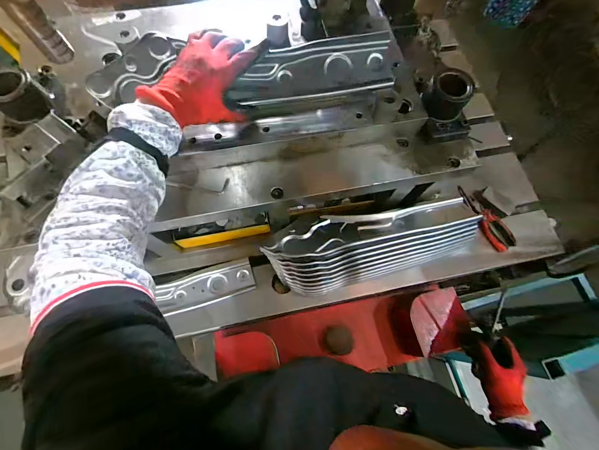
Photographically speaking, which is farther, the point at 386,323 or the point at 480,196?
the point at 480,196

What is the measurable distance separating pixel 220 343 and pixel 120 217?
377 mm

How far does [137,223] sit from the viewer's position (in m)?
0.300

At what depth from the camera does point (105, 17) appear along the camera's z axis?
23.02 inches

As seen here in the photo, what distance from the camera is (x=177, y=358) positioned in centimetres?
25.9

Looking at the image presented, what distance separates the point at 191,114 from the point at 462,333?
1.985 ft

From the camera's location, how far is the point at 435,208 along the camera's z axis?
59.2cm

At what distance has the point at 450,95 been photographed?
501 millimetres

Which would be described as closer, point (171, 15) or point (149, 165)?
point (149, 165)

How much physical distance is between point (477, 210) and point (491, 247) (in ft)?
0.346

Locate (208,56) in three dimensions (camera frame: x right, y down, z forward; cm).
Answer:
(-11.6, -21.5, 35.9)

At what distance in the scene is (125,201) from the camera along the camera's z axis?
28.4 centimetres

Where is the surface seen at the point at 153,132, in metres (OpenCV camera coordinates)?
(-0.165, -0.105, 0.319)

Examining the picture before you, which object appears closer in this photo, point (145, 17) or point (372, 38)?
point (372, 38)

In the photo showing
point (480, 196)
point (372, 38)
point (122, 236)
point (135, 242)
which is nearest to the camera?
point (122, 236)

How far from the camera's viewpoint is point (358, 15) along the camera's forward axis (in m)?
0.525

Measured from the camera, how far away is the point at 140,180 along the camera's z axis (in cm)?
30.0

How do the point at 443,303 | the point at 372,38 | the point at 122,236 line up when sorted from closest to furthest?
1. the point at 122,236
2. the point at 372,38
3. the point at 443,303

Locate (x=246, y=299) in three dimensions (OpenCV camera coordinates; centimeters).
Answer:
(-11.9, 16.7, 63.4)

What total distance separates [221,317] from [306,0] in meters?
0.653

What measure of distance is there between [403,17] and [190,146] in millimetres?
564

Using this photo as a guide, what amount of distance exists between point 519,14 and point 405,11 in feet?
1.218

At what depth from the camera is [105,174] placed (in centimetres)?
28.4
